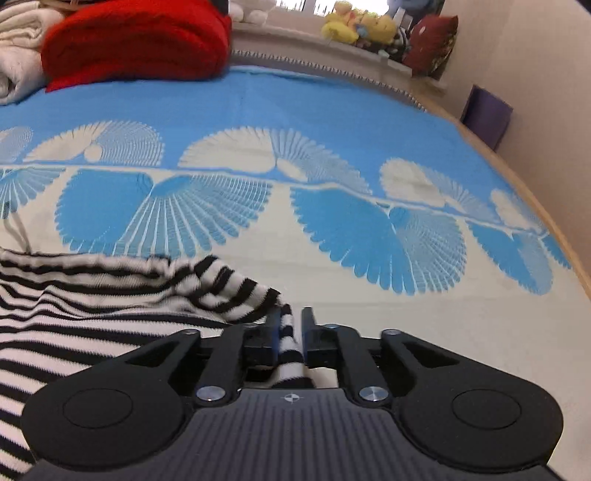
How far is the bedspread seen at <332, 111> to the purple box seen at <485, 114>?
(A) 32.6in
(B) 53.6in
(A)
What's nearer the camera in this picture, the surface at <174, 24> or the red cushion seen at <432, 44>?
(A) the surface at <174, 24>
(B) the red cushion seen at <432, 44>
(A)
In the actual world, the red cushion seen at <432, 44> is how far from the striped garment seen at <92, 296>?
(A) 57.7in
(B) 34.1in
(A)
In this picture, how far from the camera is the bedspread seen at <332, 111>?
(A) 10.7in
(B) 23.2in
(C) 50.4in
(B)
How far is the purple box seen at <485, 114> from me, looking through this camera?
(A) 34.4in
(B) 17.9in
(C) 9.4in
(A)
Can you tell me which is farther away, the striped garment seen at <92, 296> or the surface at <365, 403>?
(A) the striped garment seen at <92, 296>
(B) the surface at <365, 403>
(A)
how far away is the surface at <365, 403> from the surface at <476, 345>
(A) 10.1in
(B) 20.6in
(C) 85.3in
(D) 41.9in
(A)
